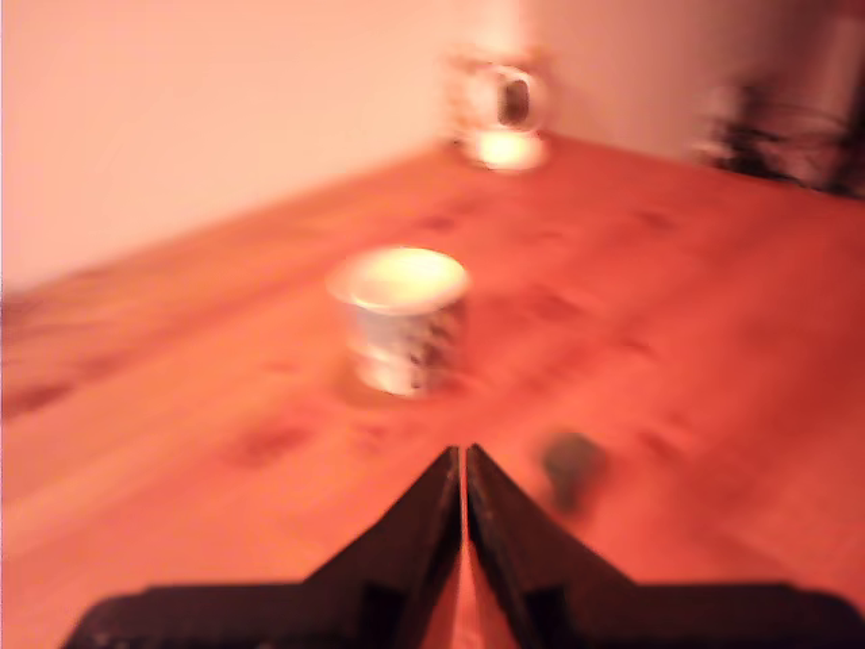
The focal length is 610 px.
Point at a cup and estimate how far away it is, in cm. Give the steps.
Position in the image: (388, 348)
Opposite edges: (387, 247), (433, 387)
Span in pixels = √((433 - 387)² + (387 - 247)²) = 147 px
Actual span ≈ 11.1 cm
Depth = focal length × actual span / span in pixels = 610 × 11.1 / 147 = 46.1 cm
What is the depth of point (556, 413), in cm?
41.8
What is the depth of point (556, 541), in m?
0.086
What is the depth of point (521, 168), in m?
0.796
